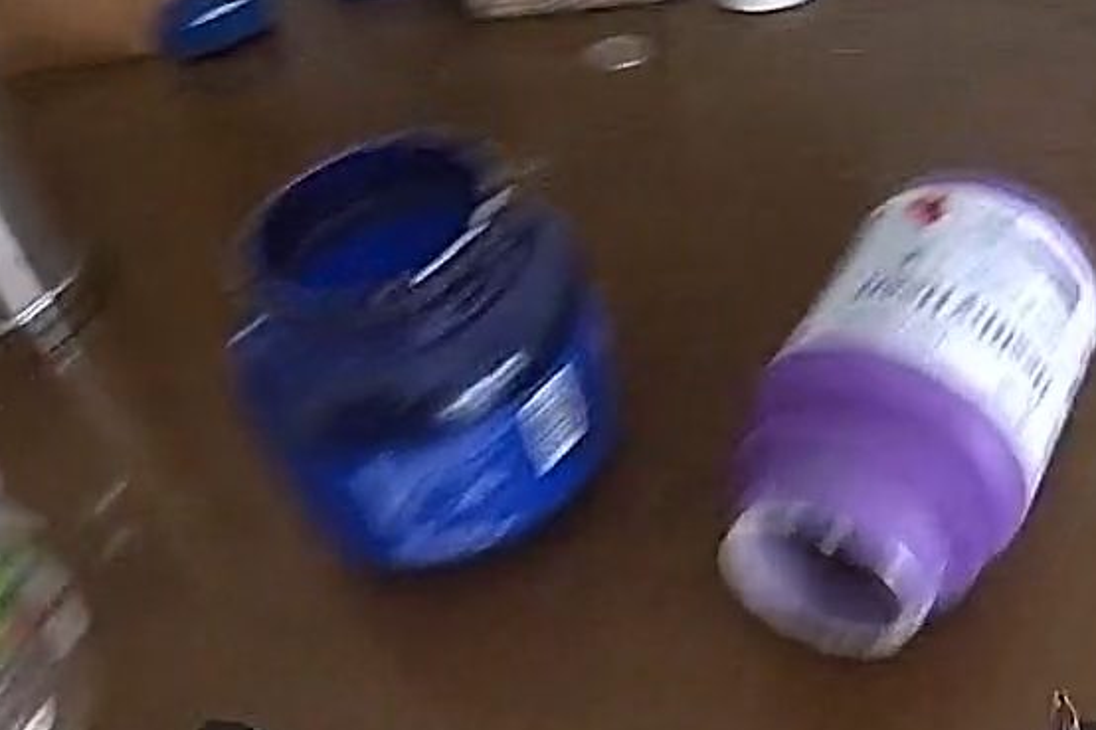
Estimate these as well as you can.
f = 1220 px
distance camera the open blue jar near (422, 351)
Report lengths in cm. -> approx. 26.0 cm
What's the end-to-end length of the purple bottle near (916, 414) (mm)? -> approx. 110 mm
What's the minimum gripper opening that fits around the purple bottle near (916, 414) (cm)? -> approx. 6.2 cm
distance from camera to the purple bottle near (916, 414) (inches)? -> approx. 9.1 in
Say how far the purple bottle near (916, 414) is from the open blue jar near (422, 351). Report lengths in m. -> approx. 0.106 m
